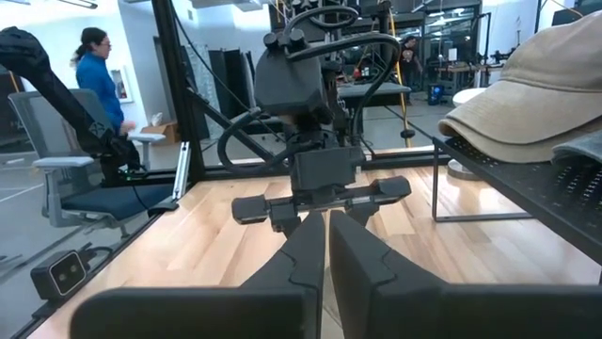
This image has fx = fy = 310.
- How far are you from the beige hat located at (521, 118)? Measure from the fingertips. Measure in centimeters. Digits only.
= 32
